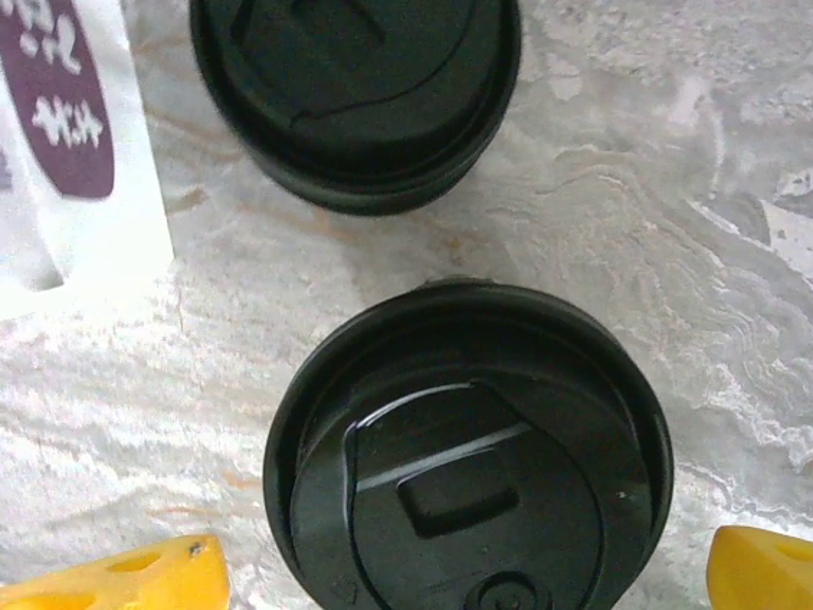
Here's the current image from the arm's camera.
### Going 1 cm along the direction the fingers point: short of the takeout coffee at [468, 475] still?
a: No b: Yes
b

